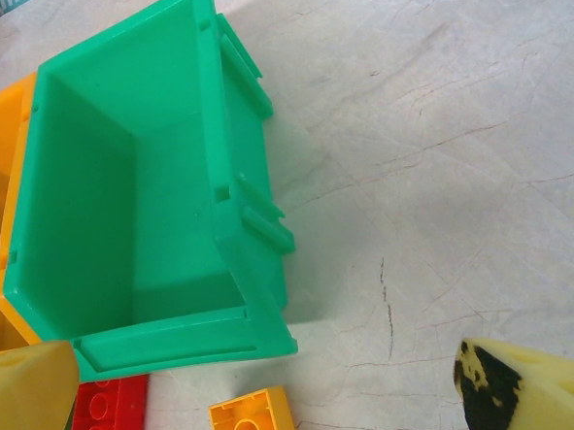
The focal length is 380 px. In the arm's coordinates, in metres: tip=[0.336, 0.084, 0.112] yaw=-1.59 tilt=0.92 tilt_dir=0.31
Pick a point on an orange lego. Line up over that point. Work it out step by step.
Orange lego: at (253, 423)
Where the gripper would land: (350, 365)
Gap right in the image ≈ -0.041 m
Gap up in the image ≈ -0.024 m
Image right, in the arm's axes = (cos(yaw), sin(yaw)) = (cos(-1.59), sin(-1.59)) = (-0.019, -1.000)
Image up, in the arm's axes = (-sin(yaw), cos(yaw)) = (1.000, -0.019)
Move = gap right × image right + gap up × image up = -0.041 × (-0.019, -1.000) + (-0.024) × (1.000, -0.019) = (-0.023, 0.041) m
New position = tip + move = (0.336, 0.084) + (-0.023, 0.041) = (0.313, 0.125) m
Length of the move = √((-0.023)² + 0.041²) = 0.047 m
Lined up to begin with (within 0.02 m)? 0.047 ≥ 0.02, so no
